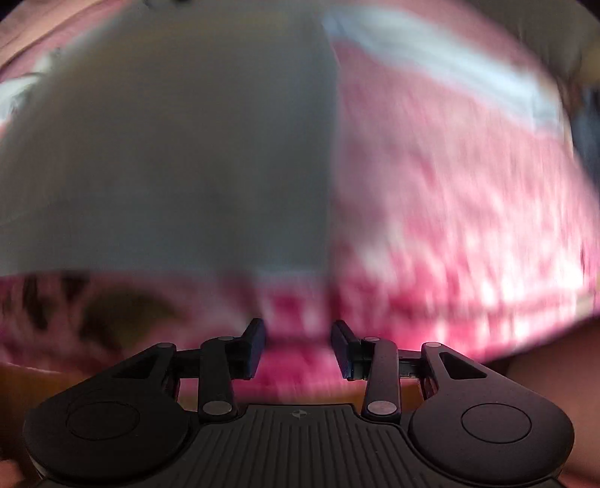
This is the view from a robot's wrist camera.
(1) Depth reading at point 451,472? Tell me briefly.
Solution: In camera coordinates, point 451,472 has a depth of 1.3 in.
(2) Not the pixel distance, the real one: how far is point 287,194 from point 159,75? Tell me briefly.
Solution: As the crow flies, point 287,194 to point 159,75 is 6.6 in.
(3) Is point 270,348 less than 3 in from the camera? Answer yes or no.
Solution: no
